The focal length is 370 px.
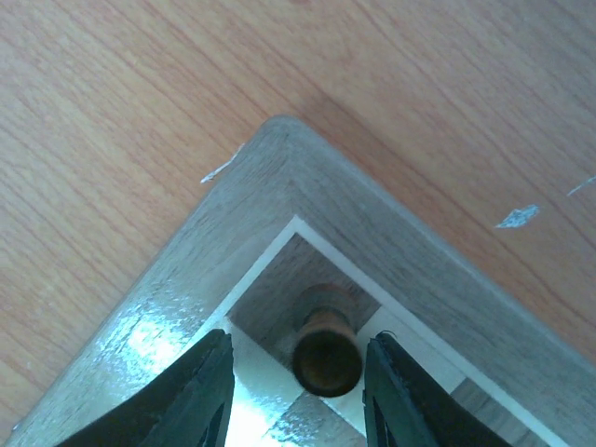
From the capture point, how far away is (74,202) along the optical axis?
12.7 centimetres

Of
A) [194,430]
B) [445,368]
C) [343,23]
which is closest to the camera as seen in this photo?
[194,430]

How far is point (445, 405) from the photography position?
0.058 metres

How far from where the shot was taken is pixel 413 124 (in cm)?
11.7

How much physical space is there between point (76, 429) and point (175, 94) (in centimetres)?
10.8

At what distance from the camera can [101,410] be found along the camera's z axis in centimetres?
10.5

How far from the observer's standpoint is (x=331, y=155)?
0.314 feet

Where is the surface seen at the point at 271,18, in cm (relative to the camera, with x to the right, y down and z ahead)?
(-0.9, -6.7, 11.9)

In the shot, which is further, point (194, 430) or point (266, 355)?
point (266, 355)

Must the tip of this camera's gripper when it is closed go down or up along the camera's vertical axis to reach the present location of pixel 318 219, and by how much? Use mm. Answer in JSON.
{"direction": "up", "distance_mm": 35}

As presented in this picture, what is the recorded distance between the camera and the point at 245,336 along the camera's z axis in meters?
0.100

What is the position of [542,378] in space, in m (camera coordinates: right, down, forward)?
(0.064, 0.041, 0.094)

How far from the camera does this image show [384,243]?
0.314 feet

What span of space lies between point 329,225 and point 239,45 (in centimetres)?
7.0

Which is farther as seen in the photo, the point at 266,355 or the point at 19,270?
the point at 19,270

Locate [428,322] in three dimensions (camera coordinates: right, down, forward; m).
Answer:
(0.034, 0.026, 0.096)

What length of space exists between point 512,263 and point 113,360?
0.414 feet

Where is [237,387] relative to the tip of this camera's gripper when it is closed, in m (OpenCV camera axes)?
(-0.018, 0.012, 0.006)

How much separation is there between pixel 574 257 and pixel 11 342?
197 mm

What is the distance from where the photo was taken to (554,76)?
0.372 ft

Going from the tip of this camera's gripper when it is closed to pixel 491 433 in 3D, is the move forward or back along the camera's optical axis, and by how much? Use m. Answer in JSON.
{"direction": "back", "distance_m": 0.044}

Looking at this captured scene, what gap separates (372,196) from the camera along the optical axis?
0.095m

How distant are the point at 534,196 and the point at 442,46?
56 mm

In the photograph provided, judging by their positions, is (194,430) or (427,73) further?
(427,73)

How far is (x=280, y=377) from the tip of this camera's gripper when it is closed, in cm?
1.2

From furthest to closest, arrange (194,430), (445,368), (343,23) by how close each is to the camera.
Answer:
(343,23)
(445,368)
(194,430)

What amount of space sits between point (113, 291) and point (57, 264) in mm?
23
